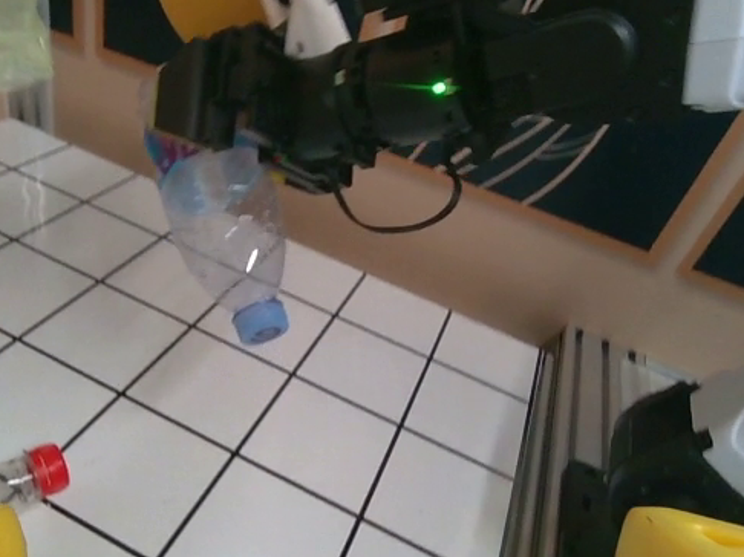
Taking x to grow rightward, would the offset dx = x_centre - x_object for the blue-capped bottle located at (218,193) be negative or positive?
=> Positive
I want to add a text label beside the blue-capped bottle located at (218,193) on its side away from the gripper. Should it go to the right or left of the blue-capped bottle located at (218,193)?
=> Left
